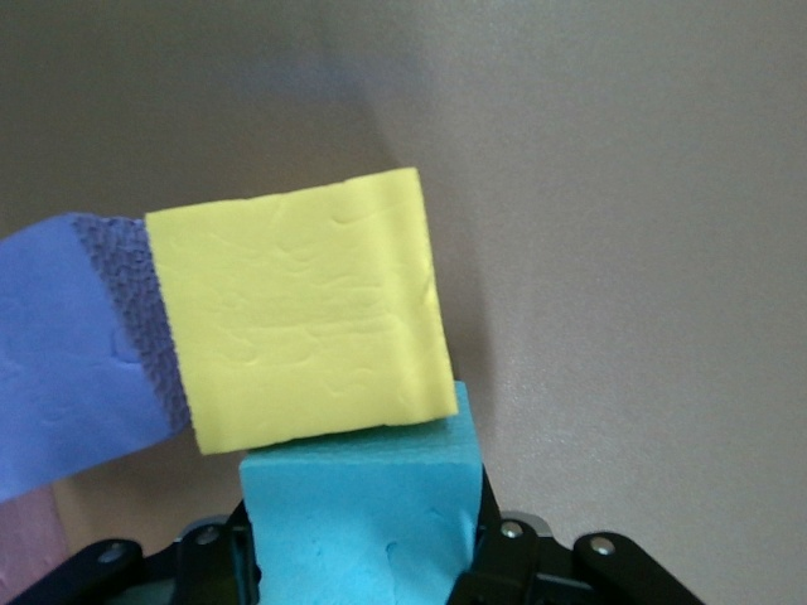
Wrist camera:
**Does the yellow foam cube seen at x=303, y=310 lie on the left-hand or right-hand side of the gripper?
Options: left | right**
left

**Should the end effector go left or right so it's aligned with the purple foam cube seen at x=62, y=380?
Options: left | right**
left

**Estimate how far the light blue foam cube seen at x=358, y=518 sits to the left or right of the gripper tips. A rough figure will do.**
1 millimetre left

**In the eye-in-hand camera, how far vertically is the yellow foam cube seen at x=303, y=310 from the gripper's approach line?
Options: 64 millimetres down | 64 millimetres up**
64 millimetres up

**From the camera's perspective on the wrist, up or down to point at the purple foam cube seen at x=62, y=380?
Options: down | up**
up

